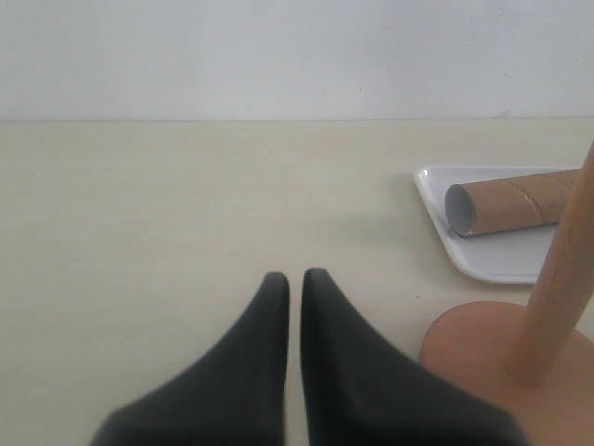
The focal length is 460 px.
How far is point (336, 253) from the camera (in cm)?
42.9
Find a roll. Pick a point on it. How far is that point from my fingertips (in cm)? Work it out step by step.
Where the fingertips would meet: pixel (301, 324), depth ≈ 12.0 cm
Roll: pixel (531, 200), depth ≈ 42.8 cm
Forward = object depth - fingertip depth = 42.8 - 12.0 = 30.8 cm
Right of the fingertips ≈ 21.7 cm
Down from the fingertips ≈ -3.4 cm
Total distance = √(forward² + right² + down²) = √(30.8² + 21.7² + (-3.4)²) = 37.8 cm
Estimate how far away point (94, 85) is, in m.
0.663
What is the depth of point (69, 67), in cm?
64.6
